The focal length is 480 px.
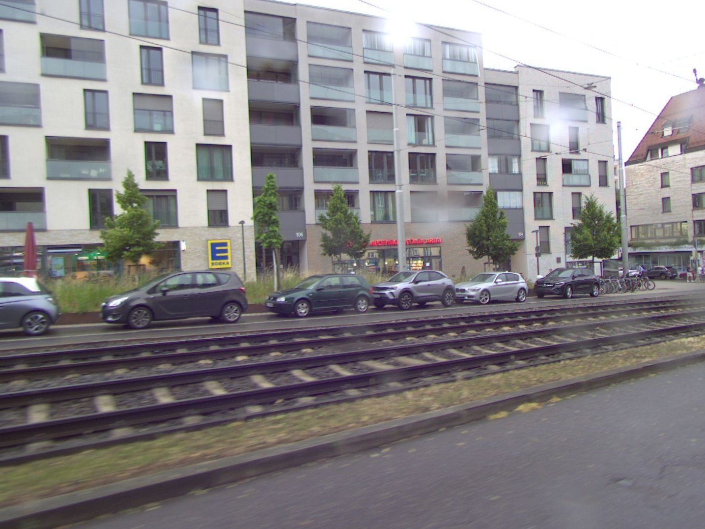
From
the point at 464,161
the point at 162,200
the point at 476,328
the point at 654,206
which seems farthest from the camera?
the point at 654,206

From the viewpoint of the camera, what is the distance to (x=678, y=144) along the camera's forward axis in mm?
62111

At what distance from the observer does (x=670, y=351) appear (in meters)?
7.57

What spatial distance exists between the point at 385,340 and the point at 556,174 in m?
39.1

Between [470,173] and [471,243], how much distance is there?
32.8 feet

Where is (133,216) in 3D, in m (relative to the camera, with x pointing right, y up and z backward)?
(-10.75, 2.28, -23.54)

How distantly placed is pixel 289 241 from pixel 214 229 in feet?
24.6

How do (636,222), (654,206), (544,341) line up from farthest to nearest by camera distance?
(636,222) > (654,206) > (544,341)

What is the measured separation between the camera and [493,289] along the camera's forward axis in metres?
22.6

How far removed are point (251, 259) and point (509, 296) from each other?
16.9m

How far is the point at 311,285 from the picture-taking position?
1692cm

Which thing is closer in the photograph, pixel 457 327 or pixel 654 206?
pixel 457 327

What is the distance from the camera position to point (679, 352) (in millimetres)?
7554

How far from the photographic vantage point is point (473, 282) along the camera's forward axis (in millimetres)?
22079

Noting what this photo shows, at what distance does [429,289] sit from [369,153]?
59.3 feet

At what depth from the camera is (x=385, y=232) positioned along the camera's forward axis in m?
36.4

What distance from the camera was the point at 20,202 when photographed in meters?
31.4

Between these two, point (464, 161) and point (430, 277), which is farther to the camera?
point (464, 161)

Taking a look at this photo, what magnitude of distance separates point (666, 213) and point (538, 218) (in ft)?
105

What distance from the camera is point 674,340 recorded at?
873 cm

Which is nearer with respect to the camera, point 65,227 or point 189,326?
point 189,326

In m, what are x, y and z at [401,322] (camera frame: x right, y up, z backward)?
(1.27, -1.47, -12.77)

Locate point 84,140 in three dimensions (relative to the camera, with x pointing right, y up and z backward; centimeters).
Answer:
(-1676, 744, -2990)
